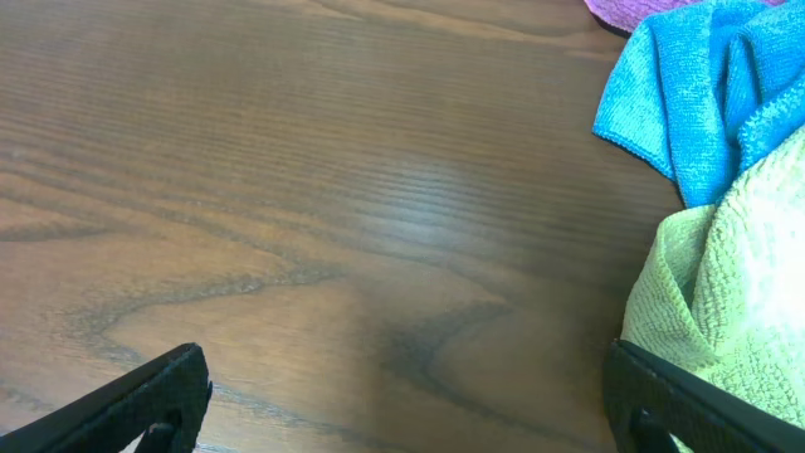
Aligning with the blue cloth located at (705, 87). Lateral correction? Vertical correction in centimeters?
Right by 15.0 cm, then up by 5.0 cm
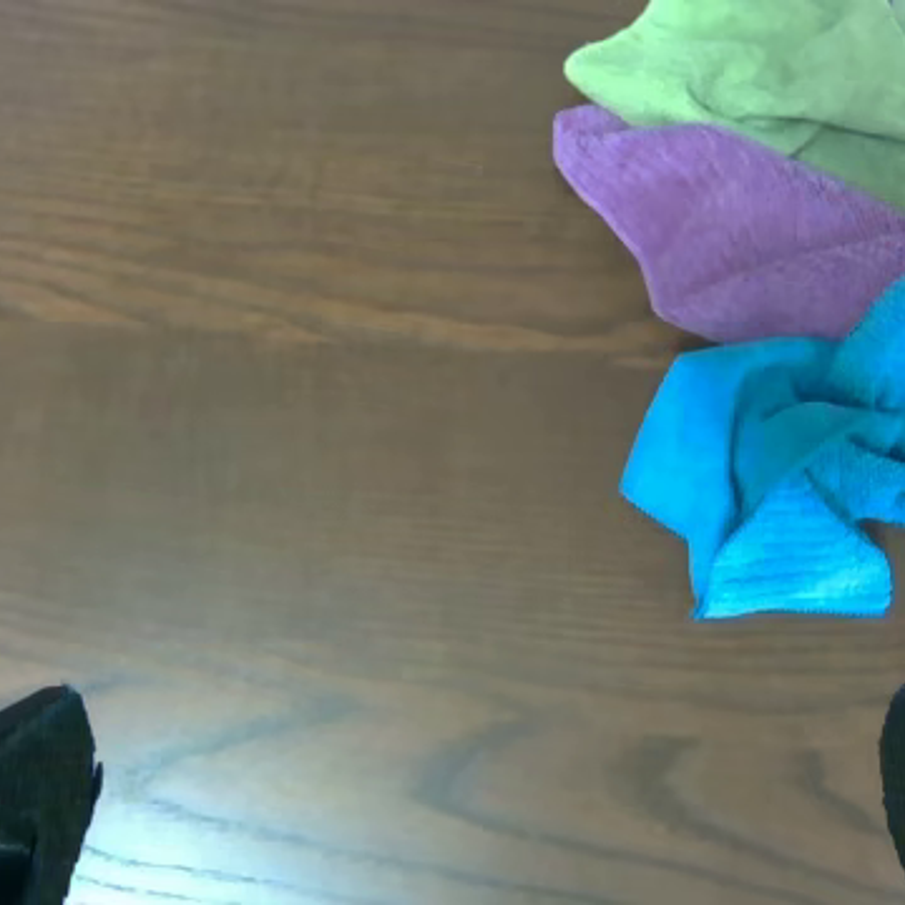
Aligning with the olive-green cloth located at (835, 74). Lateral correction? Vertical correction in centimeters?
Right by 17.6 cm, then up by 7.3 cm
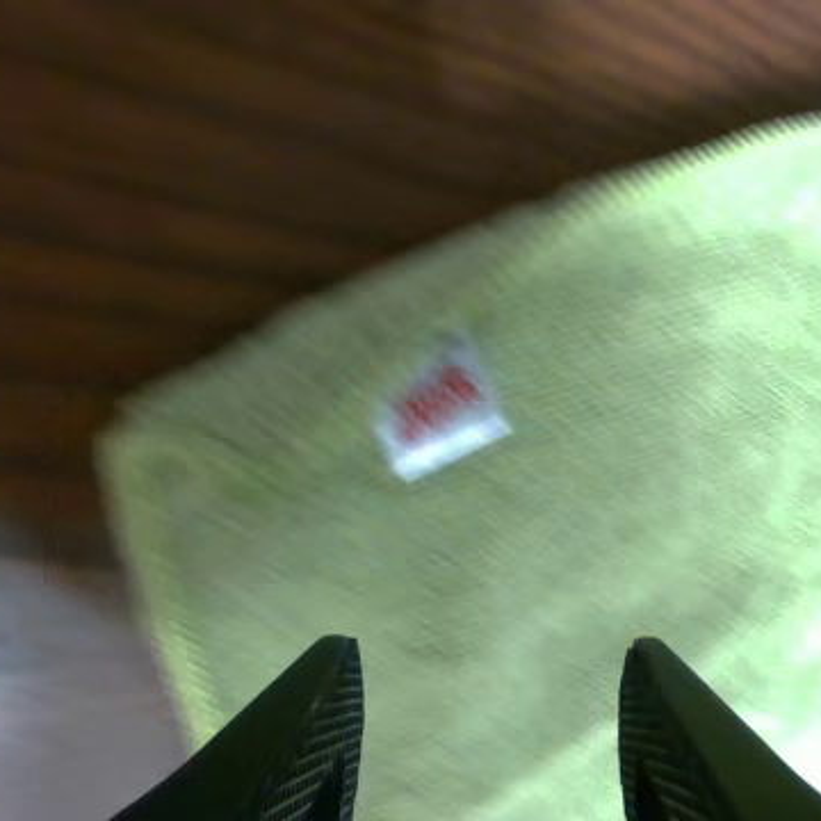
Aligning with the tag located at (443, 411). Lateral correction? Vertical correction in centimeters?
Left by 0.7 cm, then up by 1.2 cm
